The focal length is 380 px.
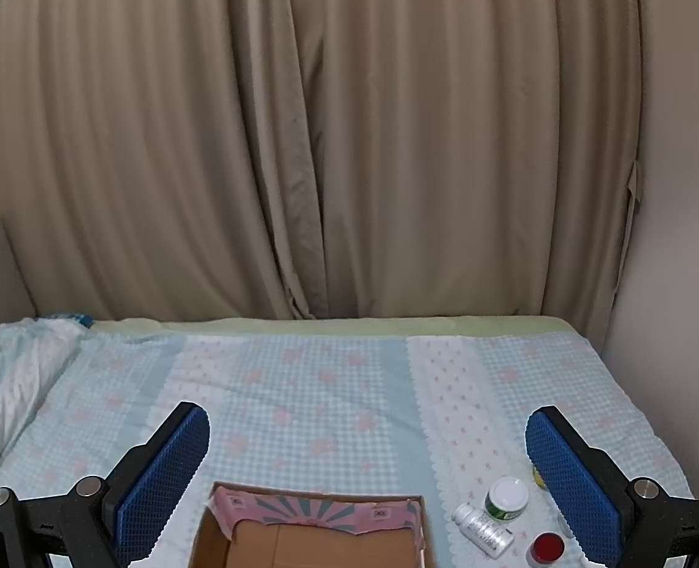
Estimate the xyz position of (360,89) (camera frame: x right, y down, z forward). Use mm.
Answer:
(20, -451, 800)

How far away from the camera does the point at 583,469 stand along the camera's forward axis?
0.230 feet

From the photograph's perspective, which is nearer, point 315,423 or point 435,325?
point 315,423

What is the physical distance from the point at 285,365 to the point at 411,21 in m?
0.847

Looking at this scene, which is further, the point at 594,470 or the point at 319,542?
the point at 319,542

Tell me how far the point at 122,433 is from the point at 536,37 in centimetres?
133.4

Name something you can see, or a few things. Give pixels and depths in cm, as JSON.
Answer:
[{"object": "open cardboard box", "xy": [317, 557], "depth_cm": 45.3}]

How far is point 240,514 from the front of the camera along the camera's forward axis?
509mm

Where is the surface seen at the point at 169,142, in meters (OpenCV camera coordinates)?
(-0.433, -0.346, 0.796)

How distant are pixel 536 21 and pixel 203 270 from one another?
1093 mm

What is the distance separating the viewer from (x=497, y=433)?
64.3 cm

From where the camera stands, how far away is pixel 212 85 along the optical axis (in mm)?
735

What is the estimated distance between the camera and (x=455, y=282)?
39.22 inches

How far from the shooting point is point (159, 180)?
84.7 centimetres

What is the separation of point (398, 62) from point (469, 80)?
17.2 cm

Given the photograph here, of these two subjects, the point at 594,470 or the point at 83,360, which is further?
the point at 83,360

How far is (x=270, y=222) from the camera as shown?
916mm

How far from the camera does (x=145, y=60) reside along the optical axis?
2.270 ft
